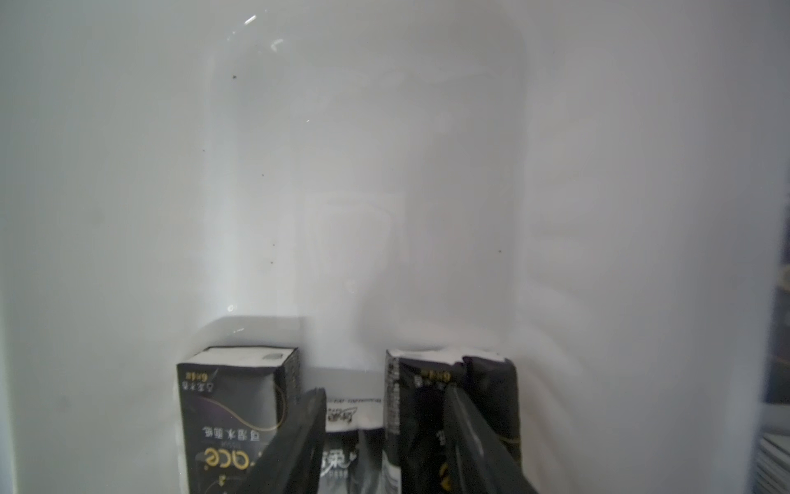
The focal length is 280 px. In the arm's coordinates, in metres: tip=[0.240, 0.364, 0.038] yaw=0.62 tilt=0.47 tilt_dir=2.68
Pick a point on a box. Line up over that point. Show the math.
Box: at (240, 385)
Spot straight below the gripper: (391, 394)
Error right in the image ≈ -0.057 m
Error up in the image ≈ 0.000 m
Image right, in the arm's axes = (cos(yaw), sin(yaw)) = (cos(0.62), sin(0.62)) = (0.814, 0.581)
Image up, in the arm's axes = (-sin(yaw), cos(yaw)) = (-0.581, 0.814)
Move = error right · image right + error up · image up = -0.057 · (0.814, 0.581) + 0.000 · (-0.581, 0.814) = (-0.046, -0.033) m
New position = tip + move = (0.240, 0.364) + (-0.046, -0.033) = (0.194, 0.331) m
Length of the move = √((-0.046)² + (-0.033)²) = 0.057 m
Lined up already (within 0.02 m)? 0.057 ≥ 0.02, so no
